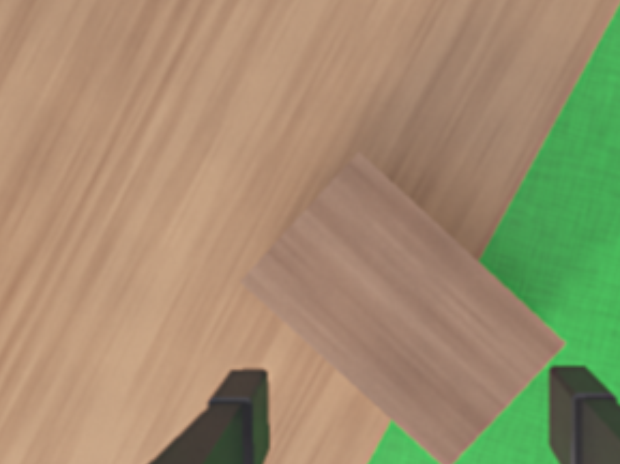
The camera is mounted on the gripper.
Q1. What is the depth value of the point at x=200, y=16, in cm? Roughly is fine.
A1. approx. 28 cm

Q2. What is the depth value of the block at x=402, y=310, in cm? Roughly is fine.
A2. approx. 24 cm

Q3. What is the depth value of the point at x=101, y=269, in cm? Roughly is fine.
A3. approx. 29 cm

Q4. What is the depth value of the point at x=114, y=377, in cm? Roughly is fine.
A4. approx. 30 cm

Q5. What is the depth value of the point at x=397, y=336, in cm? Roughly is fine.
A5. approx. 25 cm

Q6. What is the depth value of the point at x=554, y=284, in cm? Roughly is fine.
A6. approx. 28 cm

